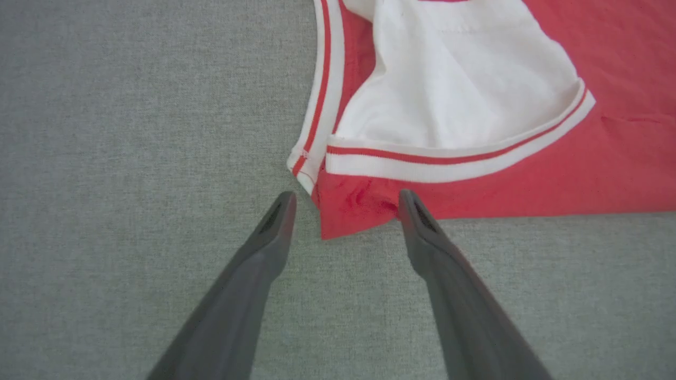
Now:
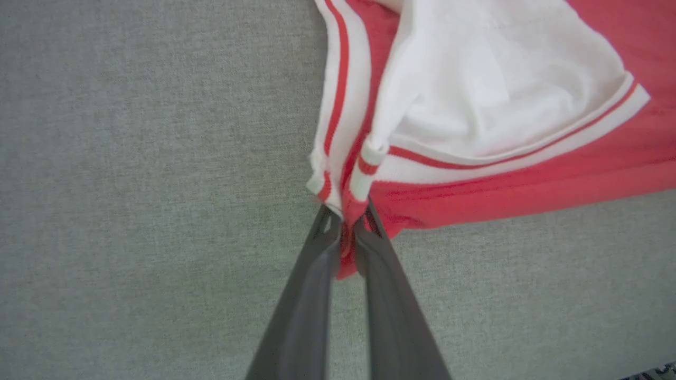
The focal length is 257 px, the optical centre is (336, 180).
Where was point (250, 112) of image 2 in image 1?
[271, 186]
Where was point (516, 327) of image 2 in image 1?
out of view
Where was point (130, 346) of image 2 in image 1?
out of view
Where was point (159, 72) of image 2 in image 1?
[189, 143]
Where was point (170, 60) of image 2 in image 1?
[200, 132]
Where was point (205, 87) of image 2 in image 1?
[231, 160]
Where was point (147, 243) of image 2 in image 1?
[160, 306]
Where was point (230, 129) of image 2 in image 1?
[251, 201]
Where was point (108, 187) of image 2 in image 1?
[129, 249]
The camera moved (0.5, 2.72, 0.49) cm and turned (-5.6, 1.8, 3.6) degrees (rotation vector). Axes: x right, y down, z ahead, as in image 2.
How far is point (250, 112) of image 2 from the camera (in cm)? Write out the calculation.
In image 1: (271, 186)
Lens distortion: small
With the camera's turn undone = (271, 186) rotated by (5.6, -1.8, -3.6) degrees = (262, 165)
Shift in y = 165 - 112 = 53 px
Pixels from centre = 165 - 180 = -15 px
Depth = (focal length * move down - pixels from centre * move ahead) / shift = (257 * 2.72 - (-15) * 0.49) / 53 = (699.04 - (-7.35)) / 53 = 706.39 / 53 = 13.3 cm
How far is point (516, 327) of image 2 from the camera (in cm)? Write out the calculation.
In image 1: out of view, so can't triangulate
Estimated depth: about 14.2 cm
